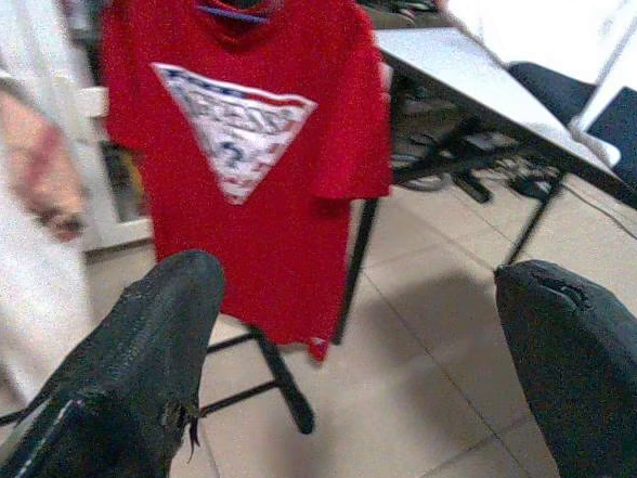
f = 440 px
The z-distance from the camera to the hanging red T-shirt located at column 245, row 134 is 25 inches.
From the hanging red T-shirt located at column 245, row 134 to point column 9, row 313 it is 15 inches.
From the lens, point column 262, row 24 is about 21 inches away.
